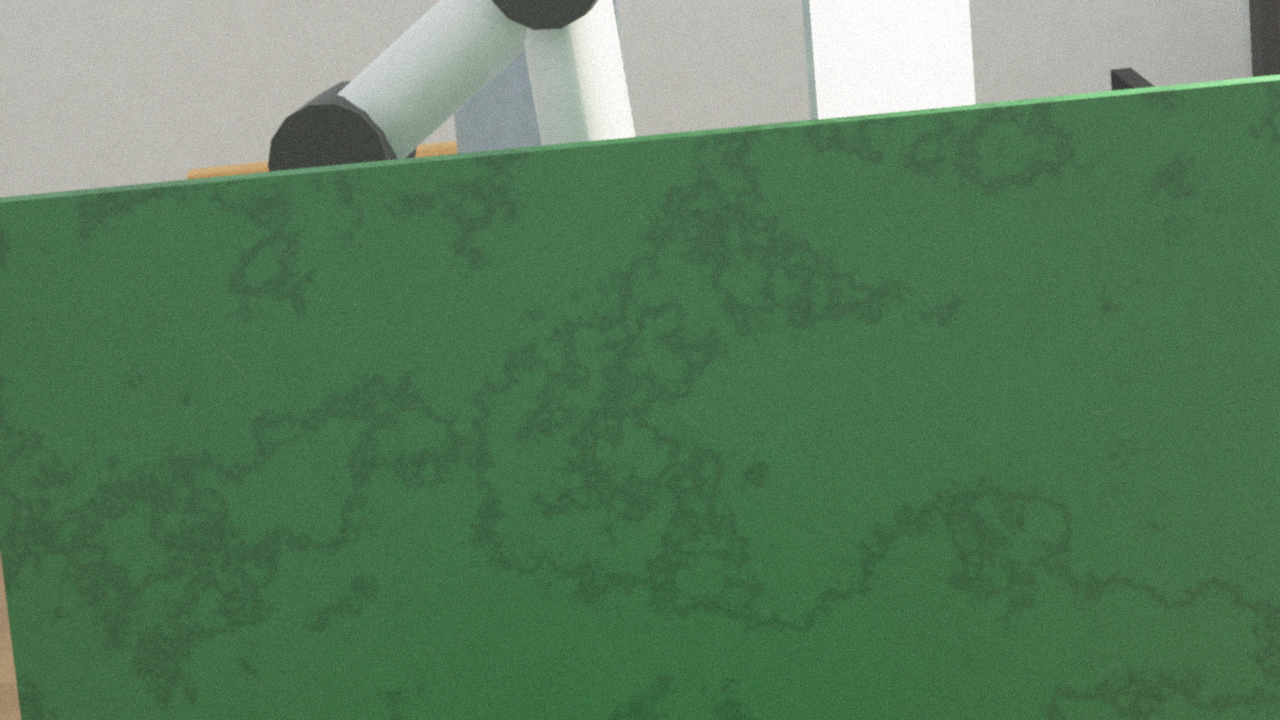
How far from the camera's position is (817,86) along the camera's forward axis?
3.179 m

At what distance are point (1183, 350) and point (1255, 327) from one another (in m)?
0.054

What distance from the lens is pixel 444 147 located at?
17.465 feet

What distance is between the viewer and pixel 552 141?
319.1cm

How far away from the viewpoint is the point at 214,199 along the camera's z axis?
2828 mm

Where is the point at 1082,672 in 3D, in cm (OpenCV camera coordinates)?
(32.1, 22.7, 295.9)

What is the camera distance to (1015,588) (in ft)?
9.647

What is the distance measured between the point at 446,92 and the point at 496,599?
18.96 inches

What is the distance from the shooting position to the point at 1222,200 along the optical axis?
2888 millimetres

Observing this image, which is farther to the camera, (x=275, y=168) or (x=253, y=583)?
(x=275, y=168)

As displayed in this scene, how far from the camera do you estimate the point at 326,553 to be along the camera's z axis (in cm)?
289.2

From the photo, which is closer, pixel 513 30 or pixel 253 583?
pixel 253 583

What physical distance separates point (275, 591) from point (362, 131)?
462mm

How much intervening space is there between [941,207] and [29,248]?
638 millimetres

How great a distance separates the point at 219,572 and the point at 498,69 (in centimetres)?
52.8

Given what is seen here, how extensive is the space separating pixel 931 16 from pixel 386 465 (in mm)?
691

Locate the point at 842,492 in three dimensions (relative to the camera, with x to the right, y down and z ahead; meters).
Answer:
(0.145, 0.095, 2.913)

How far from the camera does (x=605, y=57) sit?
317.6 cm

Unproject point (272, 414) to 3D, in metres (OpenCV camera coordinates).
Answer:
(-0.258, 0.038, 2.866)

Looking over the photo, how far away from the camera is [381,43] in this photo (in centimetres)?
670.8
